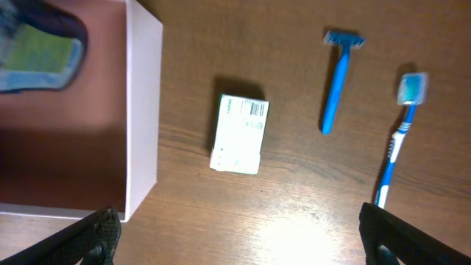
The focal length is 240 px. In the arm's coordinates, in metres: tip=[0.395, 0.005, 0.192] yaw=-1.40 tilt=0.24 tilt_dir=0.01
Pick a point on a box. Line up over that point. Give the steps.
Box: at (243, 115)
Spot straight below the gripper: (227, 133)
Offset right in the picture: about 0.017 m
Offset up in the picture: about 0.021 m
Picture right, in the arm's axes = (cos(yaw), sin(yaw)) = (cos(-1.40), sin(-1.40)) = (0.170, -0.985)
Picture up, in the arm's axes = (-sin(yaw), cos(yaw)) = (0.985, 0.170)
Move = offset right * picture right + offset up * picture up = 0.017 * (0.170, -0.985) + 0.021 * (0.985, 0.170) = (0.024, -0.013) m
New position = tip + move = (0.395, 0.005) + (0.024, -0.013) = (0.419, -0.008) m
Distance to move = sqrt(0.024^2 + (-0.013)^2) = 0.027 m
Lined up before moving (within 0.02 m)? 0.027 >= 0.02, so no
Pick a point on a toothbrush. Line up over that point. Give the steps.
Toothbrush: at (413, 87)
Spot straight below the gripper: (227, 133)
Offset right in the picture: about 0.214 m
Offset up in the picture: about 0.051 m
Picture right, in the arm's axes = (cos(yaw), sin(yaw)) = (cos(-1.40), sin(-1.40)) = (0.170, -0.985)
Picture up, in the arm's axes = (-sin(yaw), cos(yaw)) = (0.985, 0.170)
Move = offset right * picture right + offset up * picture up = 0.214 * (0.170, -0.985) + 0.051 * (0.985, 0.170) = (0.087, -0.202) m
New position = tip + move = (0.395, 0.005) + (0.087, -0.202) = (0.482, -0.197) m
Distance to move = sqrt(0.087^2 + (-0.202)^2) = 0.220 m
Lined up before moving (within 0.02 m)? 0.220 >= 0.02, so no
